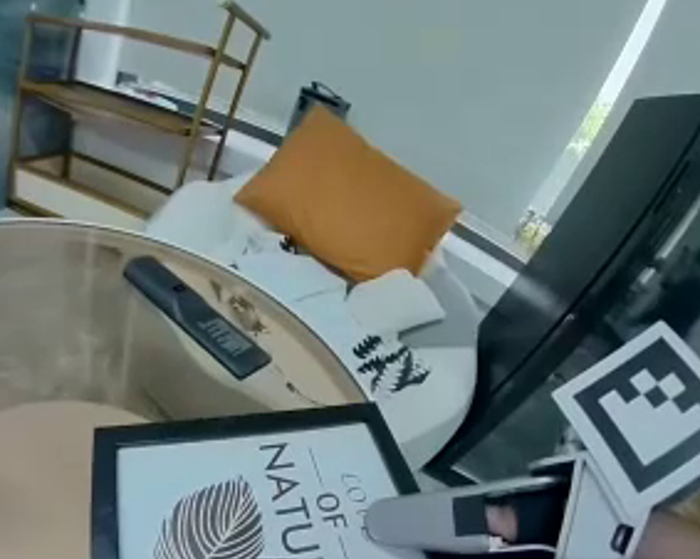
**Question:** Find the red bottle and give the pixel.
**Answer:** Not visible

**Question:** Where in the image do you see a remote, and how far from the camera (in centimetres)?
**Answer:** (196,315), 32.1cm

